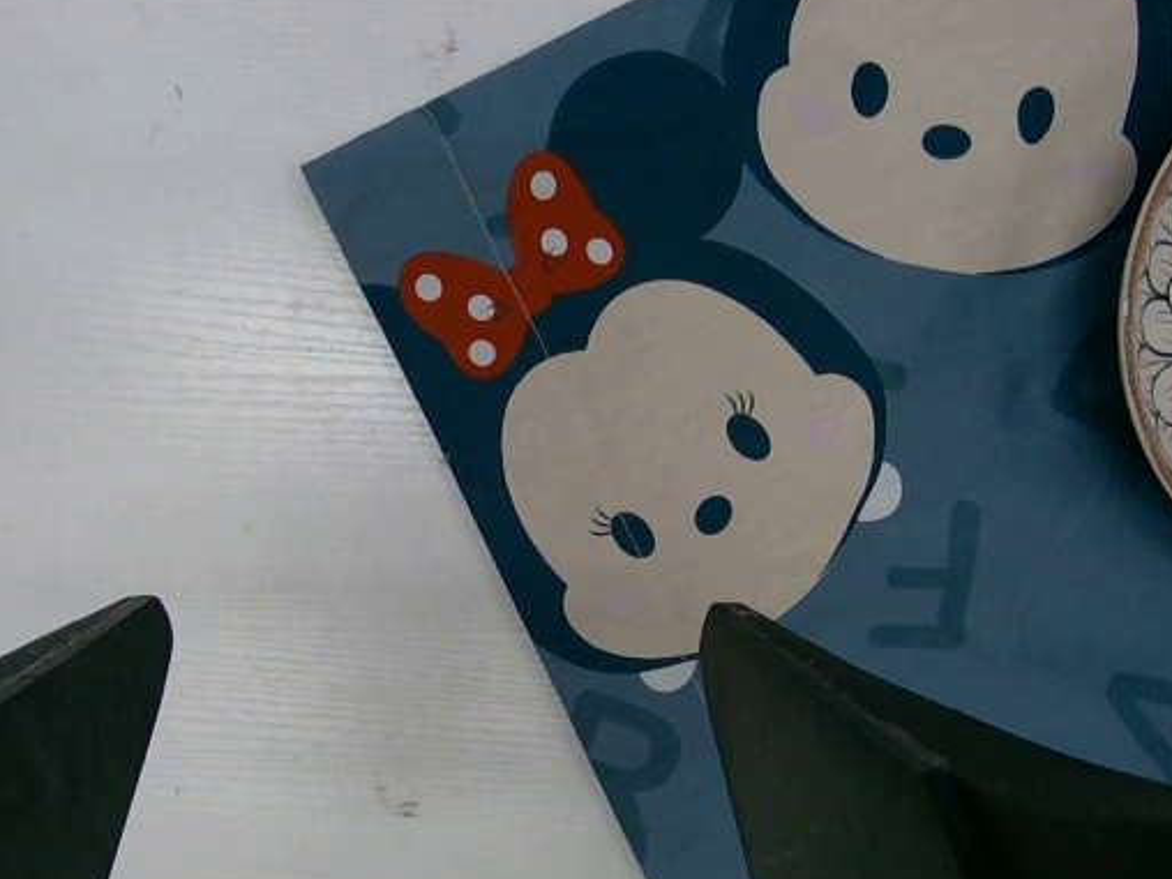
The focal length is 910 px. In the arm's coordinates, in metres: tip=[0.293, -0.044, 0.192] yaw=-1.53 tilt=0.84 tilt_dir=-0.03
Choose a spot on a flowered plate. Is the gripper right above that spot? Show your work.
Flowered plate: at (1166, 314)
Where the gripper would land: (415, 539)
Gap right in the picture ≈ 0.271 m
Gap up in the picture ≈ 0.082 m
Picture right, in the arm's axes = (cos(yaw), sin(yaw)) = (cos(-1.53), sin(-1.53)) = (0.041, -0.999)
Picture up, in the arm's axes = (-sin(yaw), cos(yaw)) = (0.999, 0.041)
Move = gap right * picture right + gap up * picture up = 0.271 * (0.041, -0.999) + 0.082 * (0.999, 0.041) = (0.093, -0.267) m
Goal = tip + move = (0.293, -0.044) + (0.093, -0.267) = (0.386, -0.311) m
Distance to move = sqrt(0.093^2 + (-0.267)^2) = 0.283 m
Lined up (within 0.02 m)? 0.283 >= 0.02, so no
